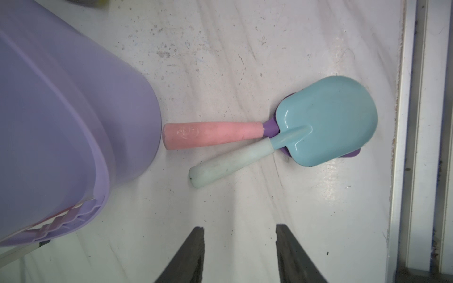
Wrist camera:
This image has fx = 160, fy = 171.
### From the camera's viewpoint, would 'go left of the teal shovel at pixel (325, 122)' be a good hint for finding the purple shovel at pixel (213, 134)?
A: yes
B: no
A

### Which half of the picture (left or right) would you mask so that the teal shovel at pixel (325, 122) stays visible?
A: right
B: left
B

